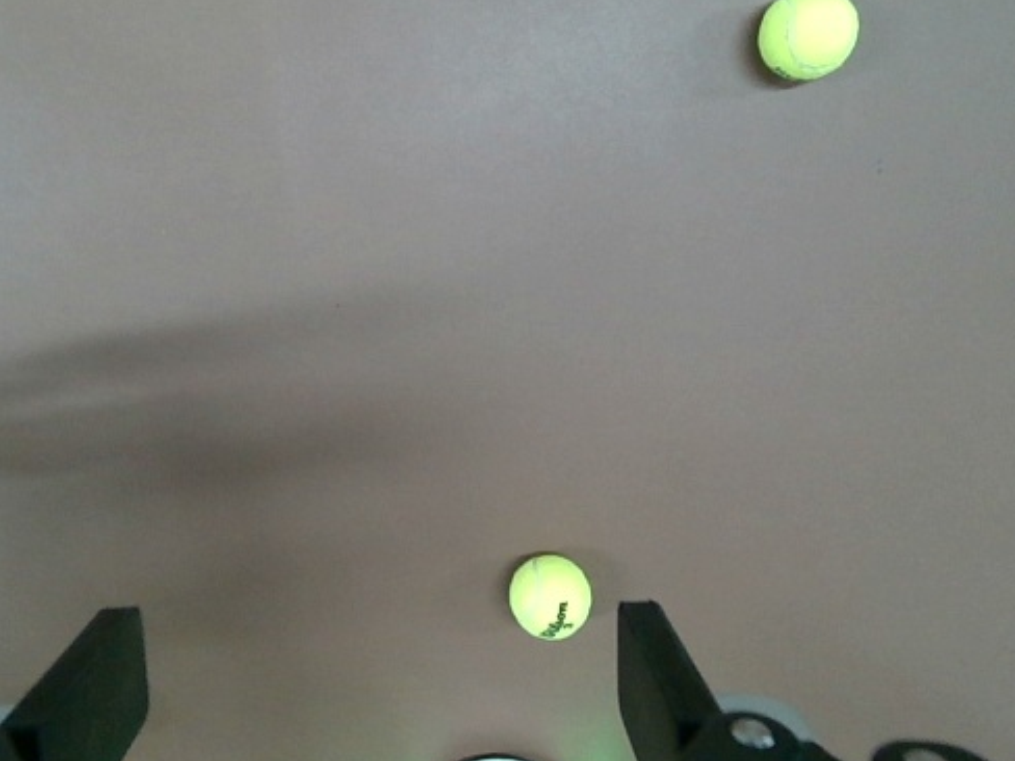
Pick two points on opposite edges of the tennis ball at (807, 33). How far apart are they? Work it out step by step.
True size ≈ 6.5 cm
Edge pixels: (760, 33), (857, 33)
Size in the image = 857 - 760 = 97 px
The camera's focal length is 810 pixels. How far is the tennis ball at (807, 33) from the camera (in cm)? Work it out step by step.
Distance = focal length × true size / size in the image = 810 × 6.5 / 97 = 54.3 cm
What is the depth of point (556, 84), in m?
0.62
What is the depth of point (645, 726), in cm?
14.4
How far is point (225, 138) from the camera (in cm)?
63.5
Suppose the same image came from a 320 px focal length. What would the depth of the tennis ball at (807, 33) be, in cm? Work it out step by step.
Distance = focal length × true size / size in the image = 320 × 6.5 / 97 = 21.4 cm
